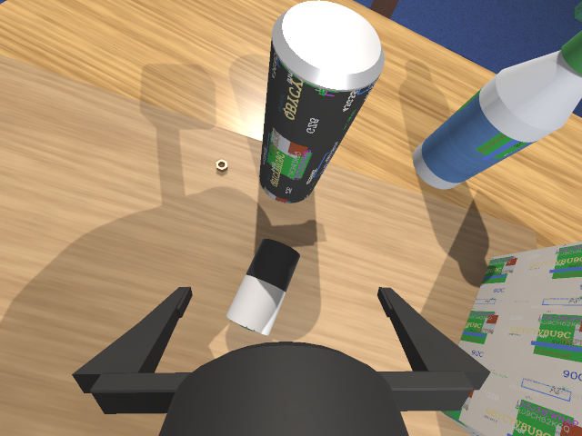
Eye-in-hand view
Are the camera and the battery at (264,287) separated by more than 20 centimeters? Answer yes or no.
No
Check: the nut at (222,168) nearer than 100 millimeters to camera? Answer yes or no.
No
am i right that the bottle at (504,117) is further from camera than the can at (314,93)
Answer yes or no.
Yes
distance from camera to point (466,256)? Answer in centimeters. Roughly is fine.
23 centimeters
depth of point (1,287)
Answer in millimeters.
165 millimeters
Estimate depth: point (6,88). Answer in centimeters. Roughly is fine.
21 centimeters
